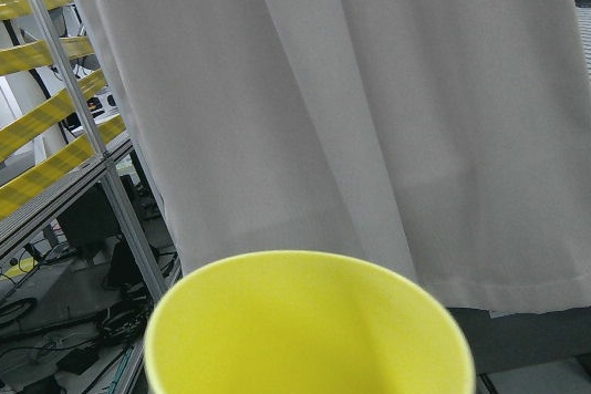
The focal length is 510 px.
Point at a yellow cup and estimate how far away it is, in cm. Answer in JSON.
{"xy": [288, 351], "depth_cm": 15.4}
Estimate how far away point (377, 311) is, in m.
0.138
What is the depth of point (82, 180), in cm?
186.0
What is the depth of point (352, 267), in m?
0.141
